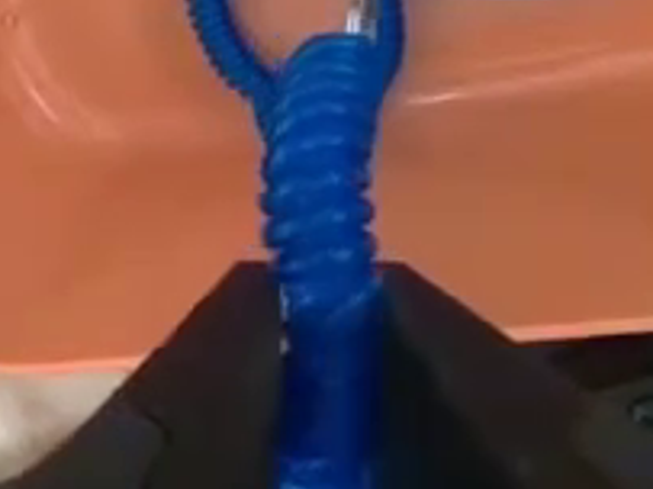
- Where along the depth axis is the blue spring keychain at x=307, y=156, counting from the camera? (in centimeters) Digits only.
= 10.3
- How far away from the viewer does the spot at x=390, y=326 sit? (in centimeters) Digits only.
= 9.4
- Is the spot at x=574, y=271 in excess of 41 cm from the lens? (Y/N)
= N
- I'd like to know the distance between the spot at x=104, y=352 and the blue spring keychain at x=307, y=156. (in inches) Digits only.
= 4.5
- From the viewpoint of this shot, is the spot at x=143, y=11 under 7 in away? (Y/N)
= N
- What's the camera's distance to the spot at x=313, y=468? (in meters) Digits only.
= 0.098
